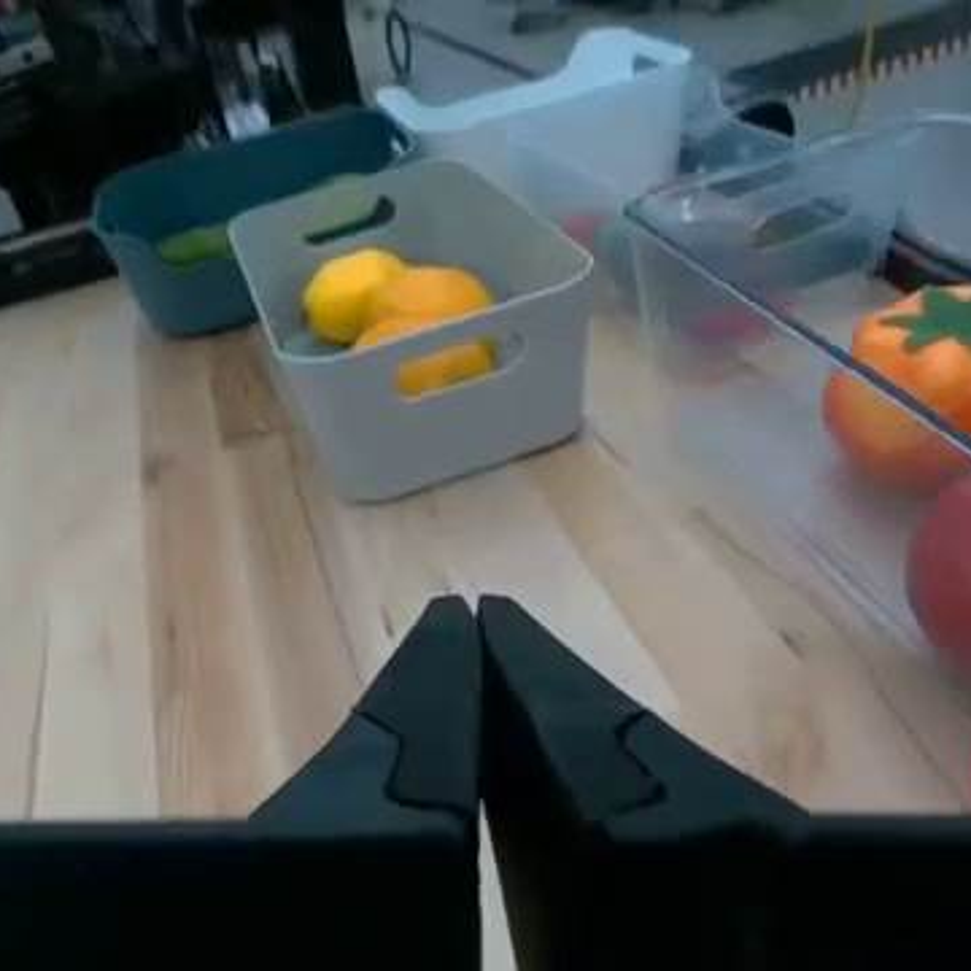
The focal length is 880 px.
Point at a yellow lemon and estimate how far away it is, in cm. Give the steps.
Location: (357, 273)
Opposite edges: (318, 332), (374, 250)
Size in pixels = sqrt((374 - 318)^2 + (332 - 250)^2) = 99 px
True size ≈ 5.5 cm
Distance = focal length * true size / size in pixels = 880 * 5.5 / 99 = 48.9 cm
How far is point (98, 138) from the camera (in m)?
0.643
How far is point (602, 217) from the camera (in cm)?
50.4
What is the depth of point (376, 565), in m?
0.358
